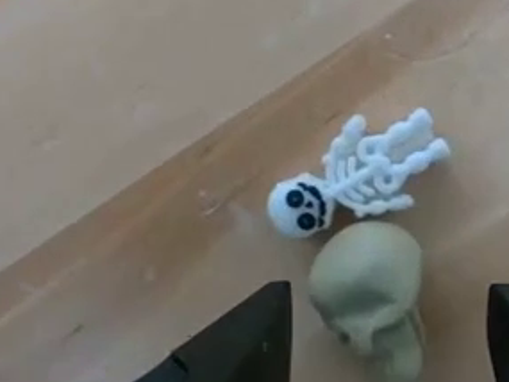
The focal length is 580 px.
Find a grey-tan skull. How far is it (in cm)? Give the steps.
Location: (370, 295)
Edge pixels: (365, 222), (367, 357)
Apparent size = √((367 - 365)² + (357 - 222)²) = 135 px
Real size ≈ 2.4 cm
Depth = focal length · real size / apparent size = 580 · 2.4 / 135 = 10.3 cm
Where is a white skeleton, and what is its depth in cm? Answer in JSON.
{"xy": [367, 172], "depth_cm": 10.6}
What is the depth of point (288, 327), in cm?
9.6
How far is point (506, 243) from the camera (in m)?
0.117
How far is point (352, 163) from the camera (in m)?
0.107
